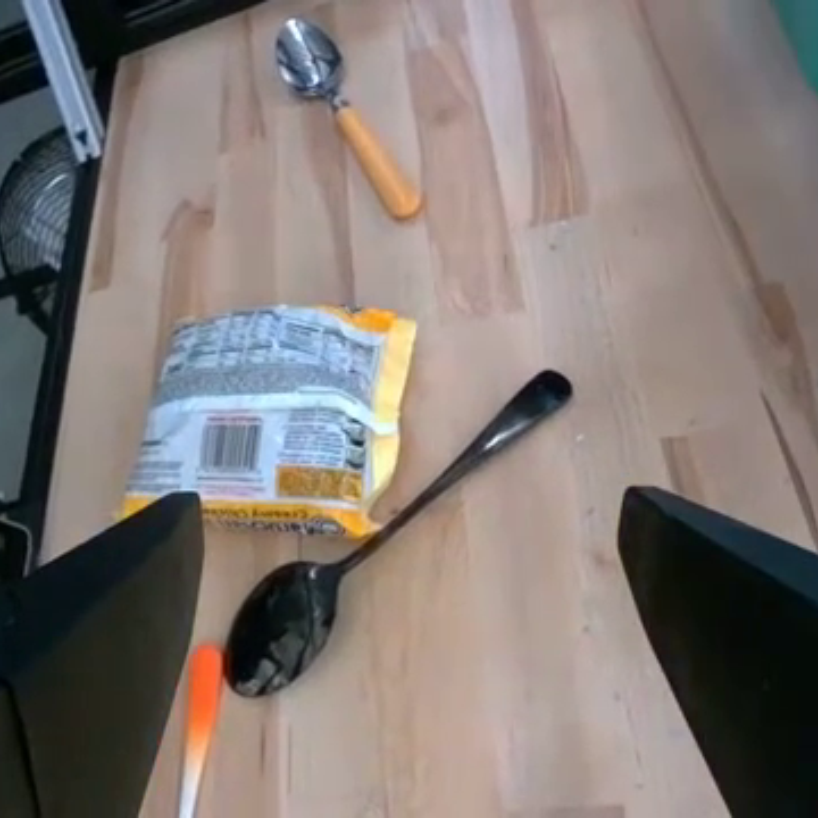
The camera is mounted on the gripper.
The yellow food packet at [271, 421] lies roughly 9.1 inches from the fingertips.
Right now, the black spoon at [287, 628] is 9.0 inches from the gripper tips.
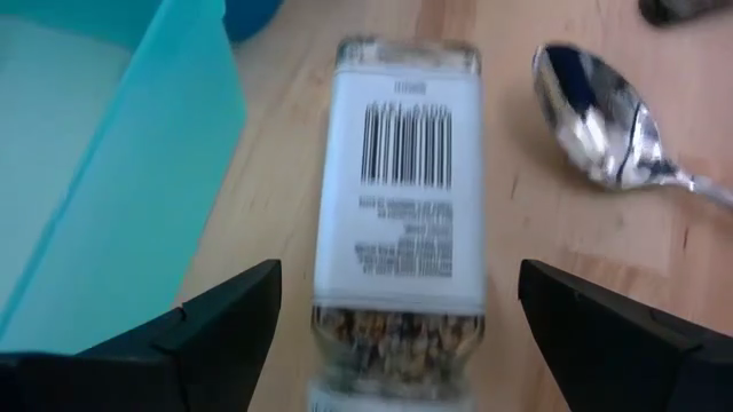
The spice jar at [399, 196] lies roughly 1.2 inches from the fingertips.
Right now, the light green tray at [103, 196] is 3.0 inches from the gripper tips.
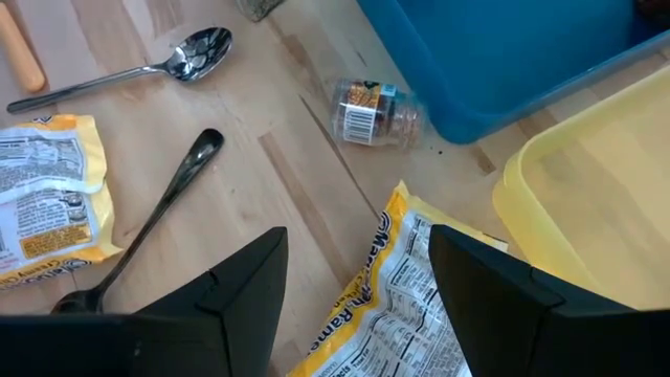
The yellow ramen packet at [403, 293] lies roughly 3.1 inches from the fingertips.
